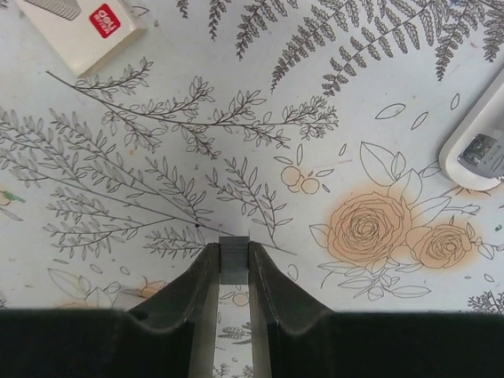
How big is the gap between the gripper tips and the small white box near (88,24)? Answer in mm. 100 mm.
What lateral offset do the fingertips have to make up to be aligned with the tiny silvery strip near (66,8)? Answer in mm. Left 57 mm.
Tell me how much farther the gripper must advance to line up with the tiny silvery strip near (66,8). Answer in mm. 45 mm.
